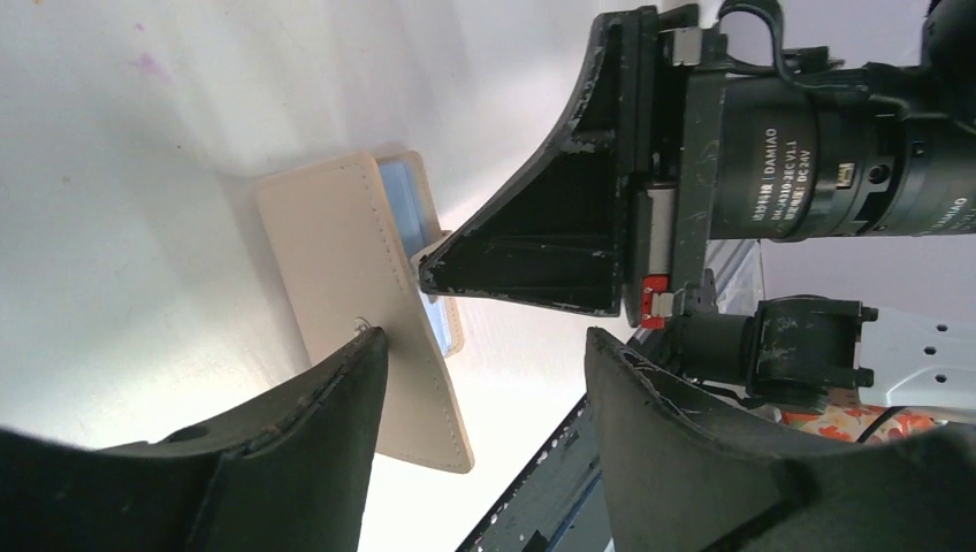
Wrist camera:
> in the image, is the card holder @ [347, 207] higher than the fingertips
Yes.
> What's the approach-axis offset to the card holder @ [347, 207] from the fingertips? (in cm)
Roughly 2.6 centimetres.
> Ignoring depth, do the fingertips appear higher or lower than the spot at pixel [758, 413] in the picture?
In the picture, the fingertips appear higher than the spot at pixel [758, 413].
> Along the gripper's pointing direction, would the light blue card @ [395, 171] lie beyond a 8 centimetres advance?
yes
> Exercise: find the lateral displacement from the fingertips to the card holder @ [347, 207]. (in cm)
Best guess: 4.0 centimetres to the left.
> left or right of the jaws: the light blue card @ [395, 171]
Hmm, left.
